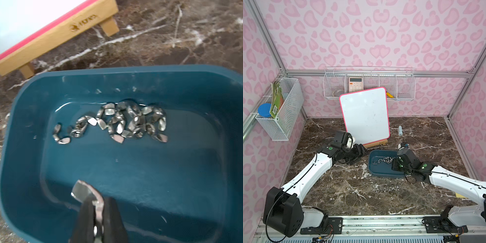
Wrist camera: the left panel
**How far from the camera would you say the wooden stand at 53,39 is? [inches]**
7.9

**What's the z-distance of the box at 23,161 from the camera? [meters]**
0.200

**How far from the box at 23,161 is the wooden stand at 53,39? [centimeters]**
15.4

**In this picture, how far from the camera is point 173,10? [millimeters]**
225

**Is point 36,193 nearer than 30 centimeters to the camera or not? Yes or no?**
Yes.

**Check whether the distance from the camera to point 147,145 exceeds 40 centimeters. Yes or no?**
No.

